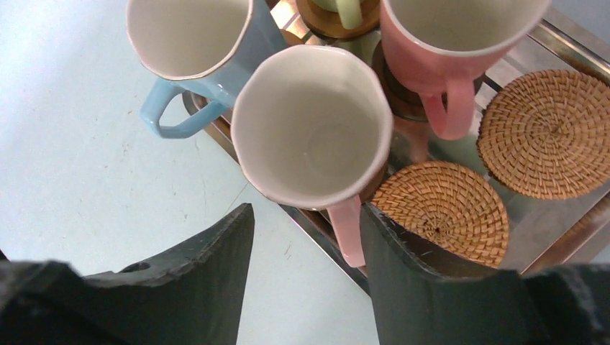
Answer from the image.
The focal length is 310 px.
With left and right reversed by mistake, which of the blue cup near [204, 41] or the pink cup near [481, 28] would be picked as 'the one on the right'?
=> The blue cup.
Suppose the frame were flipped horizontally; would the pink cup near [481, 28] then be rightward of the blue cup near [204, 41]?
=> No.
